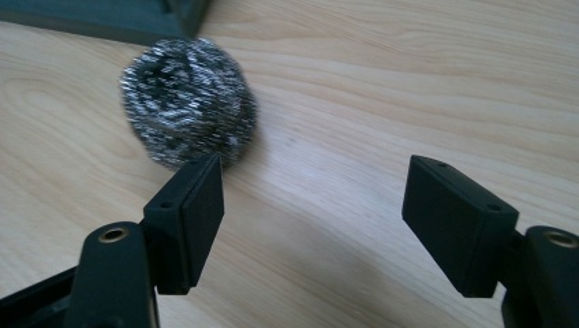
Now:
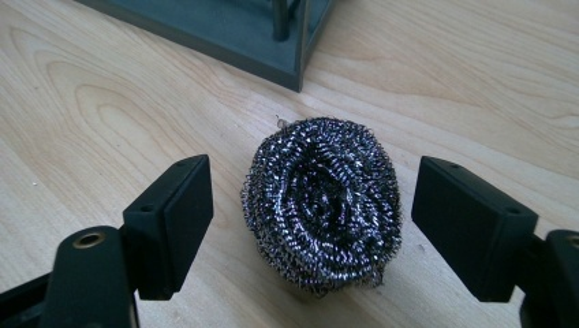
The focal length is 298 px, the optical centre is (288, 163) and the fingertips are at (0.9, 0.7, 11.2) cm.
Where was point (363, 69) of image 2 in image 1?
[244, 28]
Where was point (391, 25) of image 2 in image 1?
out of view
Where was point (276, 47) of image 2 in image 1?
[164, 18]
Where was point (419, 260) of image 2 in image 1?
[292, 150]
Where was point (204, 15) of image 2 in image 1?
[105, 7]
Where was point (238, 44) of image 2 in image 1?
[135, 23]
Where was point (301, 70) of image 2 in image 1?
[185, 31]
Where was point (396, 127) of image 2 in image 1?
[271, 62]
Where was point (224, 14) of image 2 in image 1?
[121, 2]
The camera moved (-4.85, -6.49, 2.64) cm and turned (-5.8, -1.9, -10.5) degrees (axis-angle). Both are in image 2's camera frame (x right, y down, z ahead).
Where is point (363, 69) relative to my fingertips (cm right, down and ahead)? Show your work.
Same point in image 1: (244, 28)
Lens distortion: small
With the camera's turn undone = (244, 28) rotated by (5.8, 1.9, 10.5) degrees = (281, -15)
Shift in y = -15 − 69 = -84 px
Pixels from centre = -15 − 163 = -178 px
Depth = (focal length × move down − pixels from centre × move ahead) / shift = (298 × (-6.49) − (-178) × 2.64) / (-84) = (-1934.02 − (-469.92)) / (-84) = -1464.1 / (-84) = 17.4 cm
Right of the camera = (x − centre x) × depth / focal length = (363 − 288) × 17.4 / 298 = 4.4 cm
Down from the camera = (y − centre y) × depth / focal length = (69 − 163) × 17.4 / 298 = -5.5 cm
Offset = (right, down, depth) − fingertips = (4.4, -5.5, 17.4) − (0.9, 0.7, 11.2) = (3.5, -6.2, 6.2) cm
Is that point where the fingertips would close? no
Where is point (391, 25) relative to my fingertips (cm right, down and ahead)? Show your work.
Same point in image 1: out of view, so can't triangulate
Depth by eye ≈ 18.7 cm
Right of the camera = (x − centre x) × depth / focal length = (391 − 288) × 18.7 / 298 = 6.5 cm
Down from the camera = (y − centre y) × depth / focal length = (25 − 163) × 18.7 / 298 = -8.7 cm
Offset = (right, down, depth) − fingertips = (6.5, -8.7, 18.7) − (0.9, 0.7, 11.2) = (5.6, -9.4, 7.5) cm
Is that point where the fingertips would close? no
